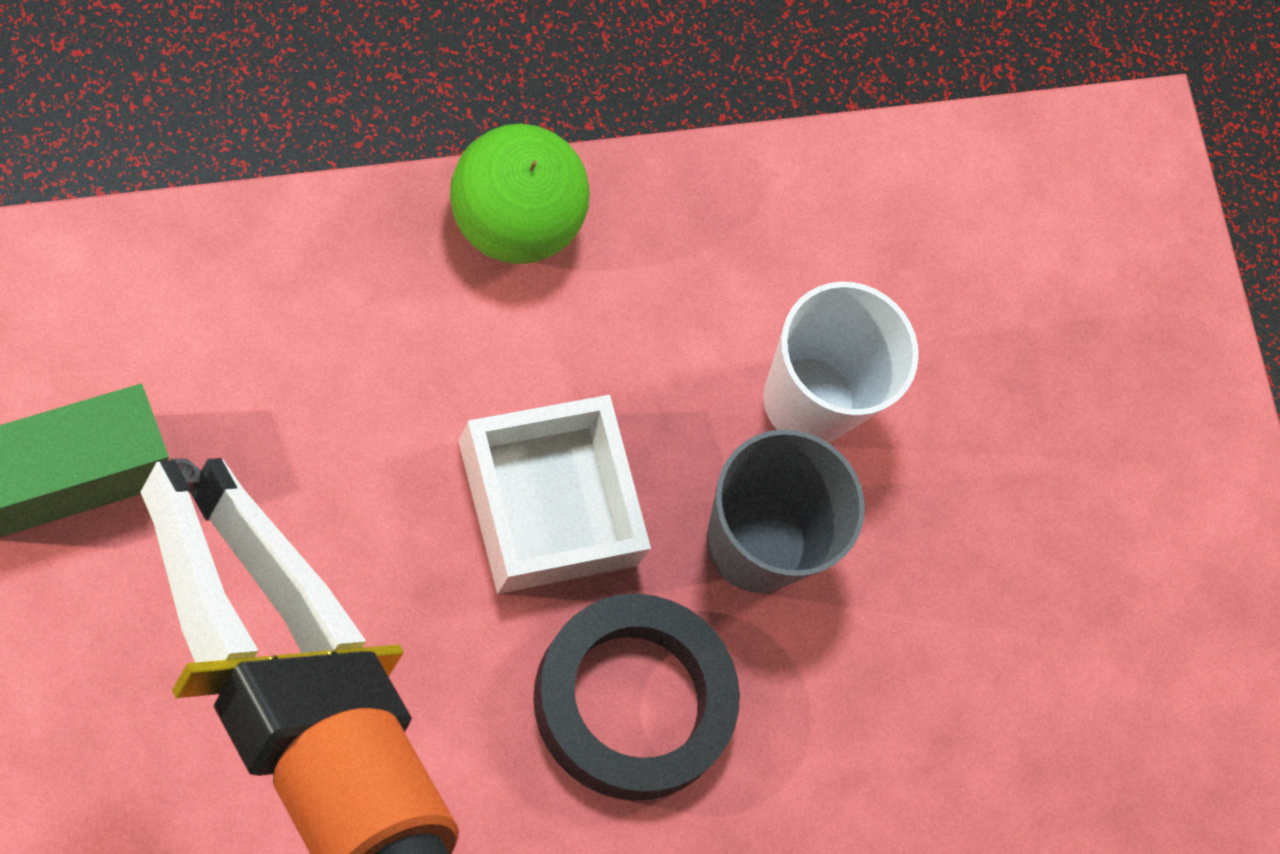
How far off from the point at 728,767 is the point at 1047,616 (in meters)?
0.22

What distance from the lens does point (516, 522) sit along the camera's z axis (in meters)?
2.04

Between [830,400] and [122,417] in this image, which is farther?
[830,400]

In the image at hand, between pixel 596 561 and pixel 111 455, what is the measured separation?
27.9 centimetres

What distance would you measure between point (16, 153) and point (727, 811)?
1052mm

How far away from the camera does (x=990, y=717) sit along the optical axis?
2.06 metres

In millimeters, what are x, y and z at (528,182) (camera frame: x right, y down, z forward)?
(-64, -139, 2030)

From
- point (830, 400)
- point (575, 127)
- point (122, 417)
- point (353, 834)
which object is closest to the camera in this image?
point (353, 834)

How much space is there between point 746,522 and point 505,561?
156mm

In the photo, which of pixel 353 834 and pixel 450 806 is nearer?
pixel 353 834

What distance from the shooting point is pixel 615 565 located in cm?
203.3

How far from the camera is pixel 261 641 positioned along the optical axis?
6.520 ft

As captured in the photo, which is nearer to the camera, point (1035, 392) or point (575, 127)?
point (1035, 392)

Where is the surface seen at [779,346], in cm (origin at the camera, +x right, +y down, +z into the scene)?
(7.9, -4.6, 202.3)

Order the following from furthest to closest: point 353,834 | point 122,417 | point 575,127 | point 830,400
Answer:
1. point 575,127
2. point 830,400
3. point 122,417
4. point 353,834

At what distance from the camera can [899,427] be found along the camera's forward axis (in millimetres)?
2111

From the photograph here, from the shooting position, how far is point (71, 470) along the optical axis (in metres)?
1.94

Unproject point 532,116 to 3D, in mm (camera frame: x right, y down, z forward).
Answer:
(-88, -254, 2909)

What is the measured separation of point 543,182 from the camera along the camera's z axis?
203.2cm

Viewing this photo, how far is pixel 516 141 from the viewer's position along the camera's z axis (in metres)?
2.04

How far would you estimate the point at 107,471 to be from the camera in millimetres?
1940

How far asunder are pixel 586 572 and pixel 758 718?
0.423 ft

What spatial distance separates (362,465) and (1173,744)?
50.1 cm
